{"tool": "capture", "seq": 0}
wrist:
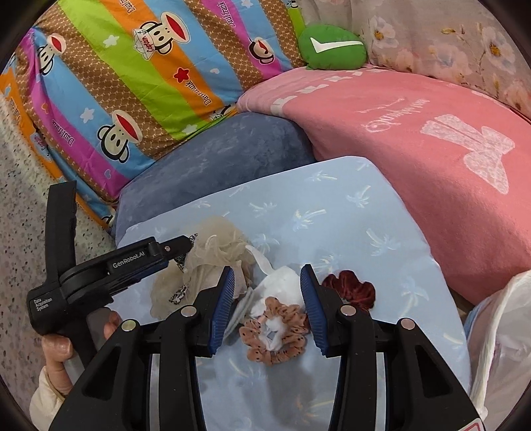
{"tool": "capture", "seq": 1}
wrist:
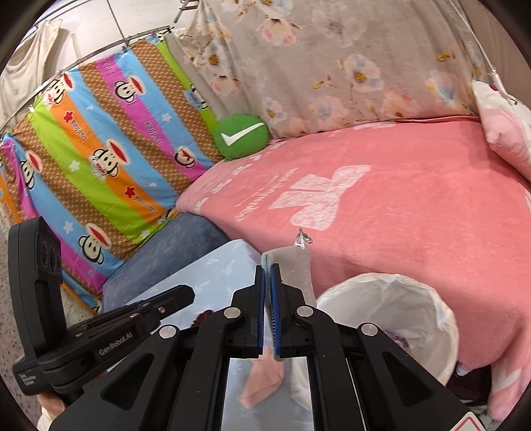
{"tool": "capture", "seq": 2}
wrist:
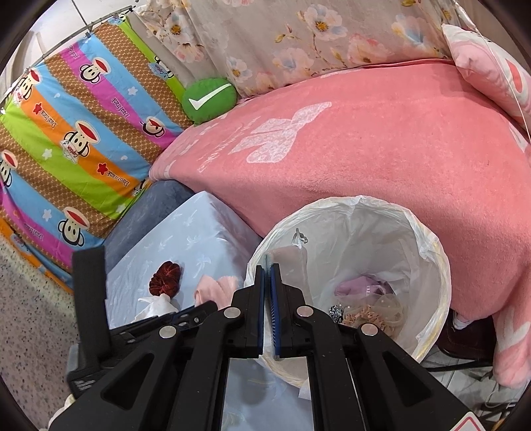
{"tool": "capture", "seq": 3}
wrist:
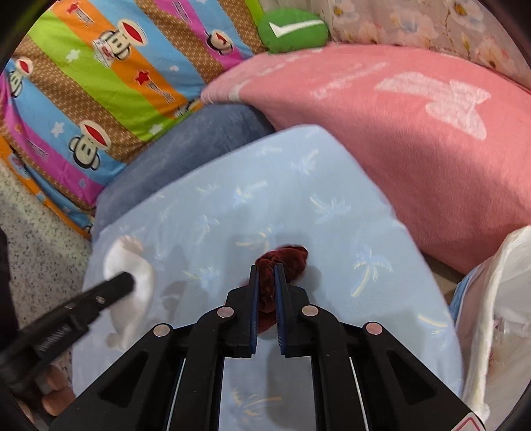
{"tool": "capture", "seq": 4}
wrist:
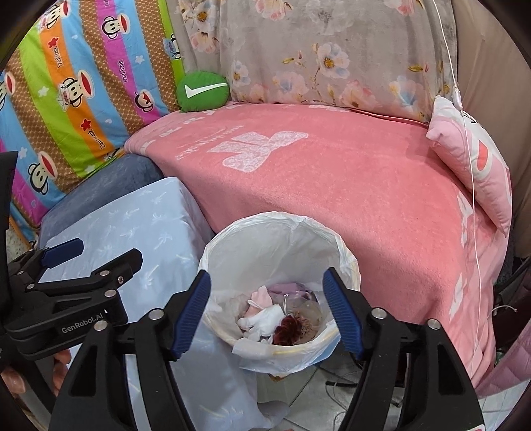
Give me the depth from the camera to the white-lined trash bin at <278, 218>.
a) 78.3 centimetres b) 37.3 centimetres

b)

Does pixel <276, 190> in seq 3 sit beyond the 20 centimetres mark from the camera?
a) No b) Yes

b)

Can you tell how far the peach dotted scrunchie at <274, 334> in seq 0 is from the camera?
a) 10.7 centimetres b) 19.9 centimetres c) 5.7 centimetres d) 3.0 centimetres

b)

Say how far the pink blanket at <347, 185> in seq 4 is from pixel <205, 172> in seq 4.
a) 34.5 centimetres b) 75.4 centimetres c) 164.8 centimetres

a)

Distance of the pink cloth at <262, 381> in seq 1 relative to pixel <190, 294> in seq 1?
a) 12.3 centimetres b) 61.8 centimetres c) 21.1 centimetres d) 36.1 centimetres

c)

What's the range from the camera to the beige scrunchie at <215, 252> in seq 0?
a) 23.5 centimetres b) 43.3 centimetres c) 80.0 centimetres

a)

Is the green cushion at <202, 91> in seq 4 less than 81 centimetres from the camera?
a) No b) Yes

a)

